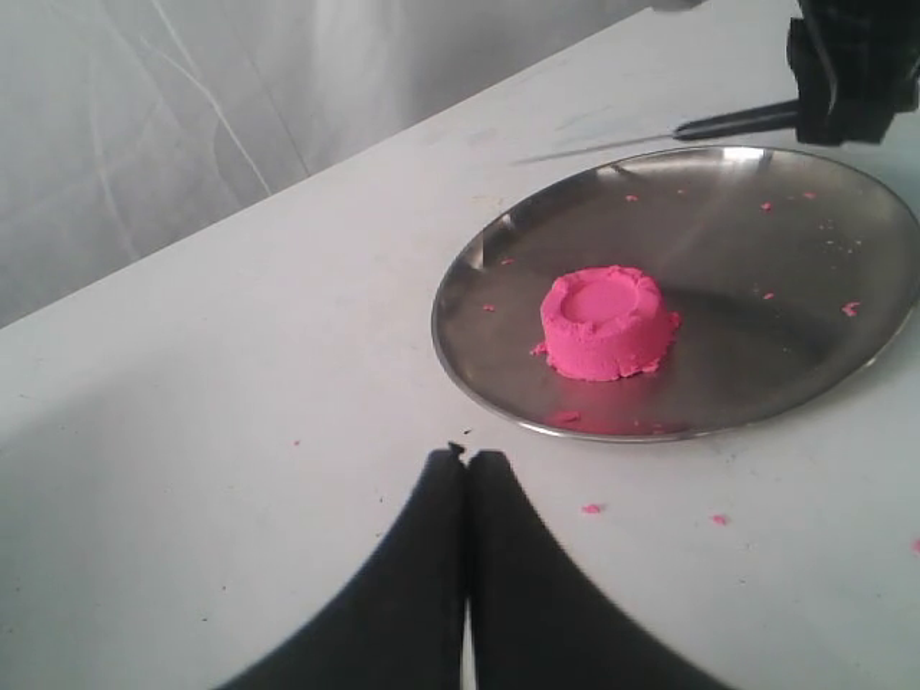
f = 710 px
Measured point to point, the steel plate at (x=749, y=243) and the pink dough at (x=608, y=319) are 11.6 cm apart.
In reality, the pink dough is 6.8 cm wide.
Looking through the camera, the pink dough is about 35.0 cm away.
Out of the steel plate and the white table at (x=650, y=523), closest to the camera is the white table.
